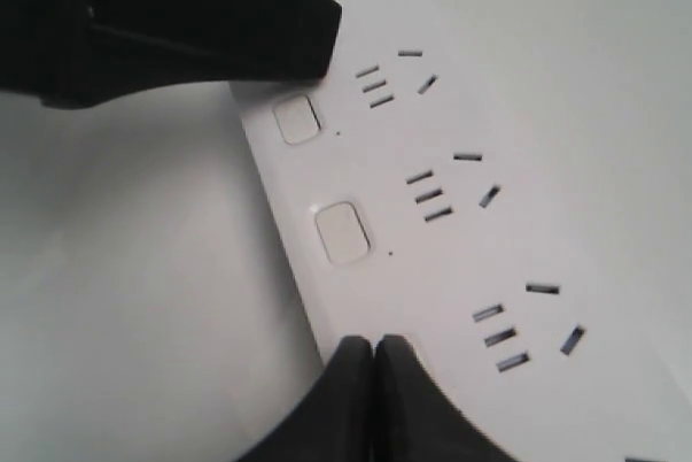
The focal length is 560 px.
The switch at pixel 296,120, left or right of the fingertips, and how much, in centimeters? left by 2.0
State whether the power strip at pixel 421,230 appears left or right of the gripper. right
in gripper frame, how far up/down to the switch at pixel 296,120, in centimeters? up by 5.3
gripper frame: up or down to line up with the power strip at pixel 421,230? up
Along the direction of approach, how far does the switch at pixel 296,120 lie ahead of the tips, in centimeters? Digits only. 5.8
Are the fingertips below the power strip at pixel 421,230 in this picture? yes
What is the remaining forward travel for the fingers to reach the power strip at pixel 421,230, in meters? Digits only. 0.029
